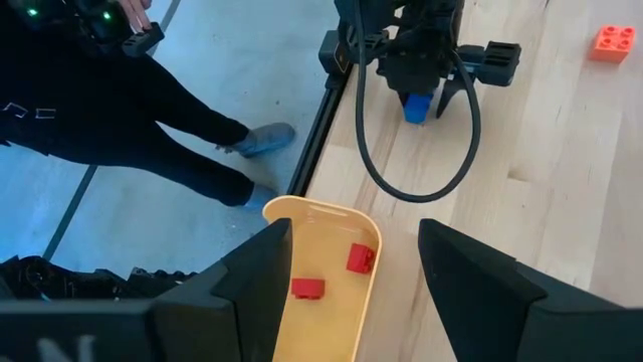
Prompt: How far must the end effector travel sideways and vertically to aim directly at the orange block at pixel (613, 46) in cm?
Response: right by 32.1 cm and up by 6.8 cm

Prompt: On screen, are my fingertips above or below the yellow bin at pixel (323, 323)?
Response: above

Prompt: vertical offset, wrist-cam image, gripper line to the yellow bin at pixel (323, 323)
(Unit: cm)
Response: down by 24.7 cm

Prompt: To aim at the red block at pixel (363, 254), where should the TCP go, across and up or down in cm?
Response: right by 3.9 cm and down by 15.8 cm

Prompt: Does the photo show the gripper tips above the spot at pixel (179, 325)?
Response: yes

